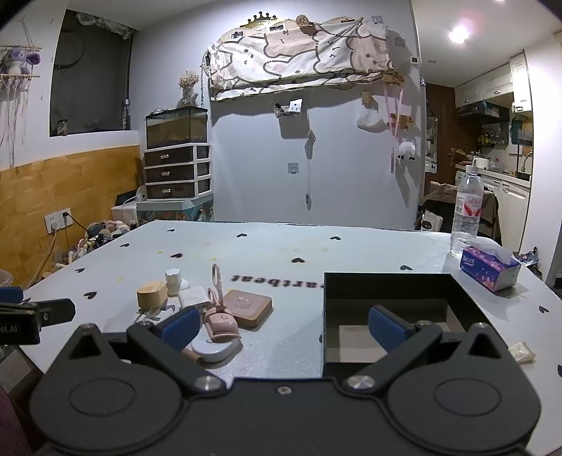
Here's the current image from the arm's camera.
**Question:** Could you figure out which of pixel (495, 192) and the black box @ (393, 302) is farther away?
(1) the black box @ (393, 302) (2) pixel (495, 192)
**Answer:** 2

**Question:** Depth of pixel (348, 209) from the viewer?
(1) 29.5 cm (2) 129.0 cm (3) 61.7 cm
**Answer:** 2

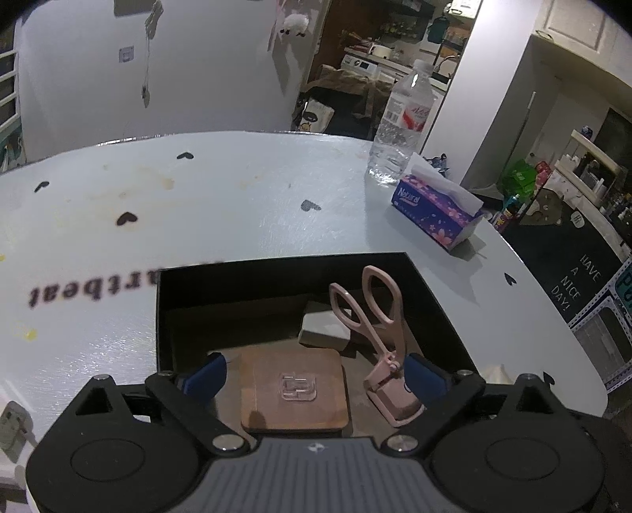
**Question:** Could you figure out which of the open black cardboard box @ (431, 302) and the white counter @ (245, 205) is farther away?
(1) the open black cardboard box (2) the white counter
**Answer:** 2

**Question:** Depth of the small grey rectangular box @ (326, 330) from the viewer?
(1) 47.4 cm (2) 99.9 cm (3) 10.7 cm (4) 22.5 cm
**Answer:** 4

